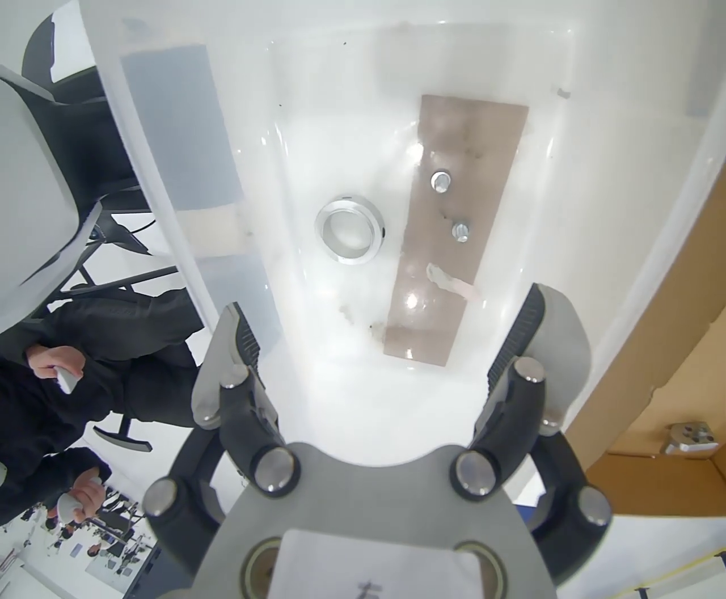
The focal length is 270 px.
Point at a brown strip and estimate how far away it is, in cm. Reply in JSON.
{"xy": [477, 135], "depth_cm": 15.9}
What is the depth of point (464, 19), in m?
0.131
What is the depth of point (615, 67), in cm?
13.0
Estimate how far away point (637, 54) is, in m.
0.125
